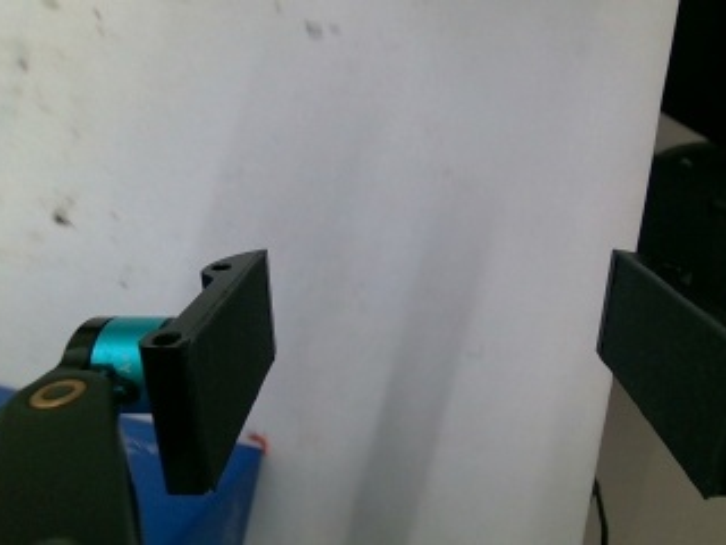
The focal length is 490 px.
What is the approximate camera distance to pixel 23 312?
0.757ft

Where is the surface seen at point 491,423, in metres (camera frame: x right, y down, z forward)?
(0.056, 0.065, 0.210)

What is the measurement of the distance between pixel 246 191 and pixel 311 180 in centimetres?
3.0

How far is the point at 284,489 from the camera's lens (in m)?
0.22

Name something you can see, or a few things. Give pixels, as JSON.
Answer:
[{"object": "box", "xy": [207, 500]}]

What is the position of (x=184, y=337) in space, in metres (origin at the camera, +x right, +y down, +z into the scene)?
(-0.026, 0.009, 0.074)

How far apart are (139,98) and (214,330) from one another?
192 mm

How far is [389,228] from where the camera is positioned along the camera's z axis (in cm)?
22.0

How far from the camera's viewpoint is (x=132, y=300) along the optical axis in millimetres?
227

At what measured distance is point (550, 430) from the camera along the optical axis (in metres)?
0.21

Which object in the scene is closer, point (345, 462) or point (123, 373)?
point (123, 373)

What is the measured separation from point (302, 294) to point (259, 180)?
0.180ft

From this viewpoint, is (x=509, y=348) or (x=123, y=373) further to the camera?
(x=509, y=348)

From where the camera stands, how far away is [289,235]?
8.78 inches

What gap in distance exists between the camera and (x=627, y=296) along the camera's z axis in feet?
0.32

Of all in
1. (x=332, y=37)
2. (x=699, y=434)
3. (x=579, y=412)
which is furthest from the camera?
(x=332, y=37)

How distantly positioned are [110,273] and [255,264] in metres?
0.15

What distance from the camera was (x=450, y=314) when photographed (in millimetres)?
215
